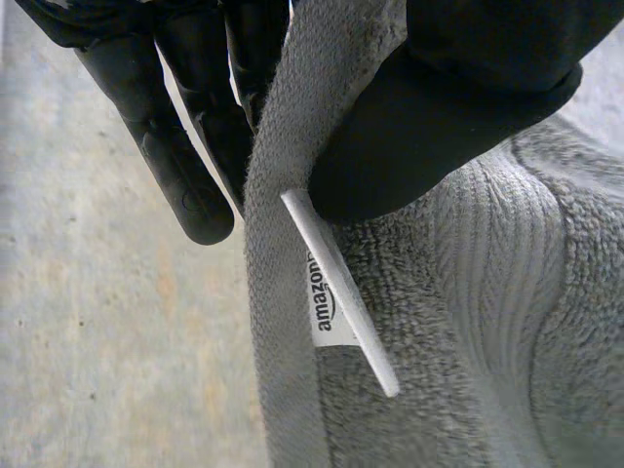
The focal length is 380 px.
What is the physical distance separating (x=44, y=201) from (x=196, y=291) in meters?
0.248

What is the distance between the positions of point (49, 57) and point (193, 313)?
481 mm

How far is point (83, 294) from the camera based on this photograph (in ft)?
1.611

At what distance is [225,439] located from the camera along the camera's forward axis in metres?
0.465

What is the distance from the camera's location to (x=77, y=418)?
1.465 feet

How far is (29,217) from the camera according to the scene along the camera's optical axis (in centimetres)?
51.6

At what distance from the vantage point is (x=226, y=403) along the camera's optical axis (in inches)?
18.86

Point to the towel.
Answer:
(477,311)

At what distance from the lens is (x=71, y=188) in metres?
0.540

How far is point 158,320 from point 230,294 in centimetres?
9.8

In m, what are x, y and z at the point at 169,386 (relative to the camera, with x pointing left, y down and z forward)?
(0.179, 0.187, 0.475)

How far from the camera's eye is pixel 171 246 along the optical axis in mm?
536

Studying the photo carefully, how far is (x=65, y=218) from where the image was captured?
524 millimetres

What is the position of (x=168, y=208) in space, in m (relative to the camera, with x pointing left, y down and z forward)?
(0.209, -0.042, 0.552)

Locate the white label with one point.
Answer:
(335, 293)

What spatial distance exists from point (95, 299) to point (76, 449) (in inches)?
6.83
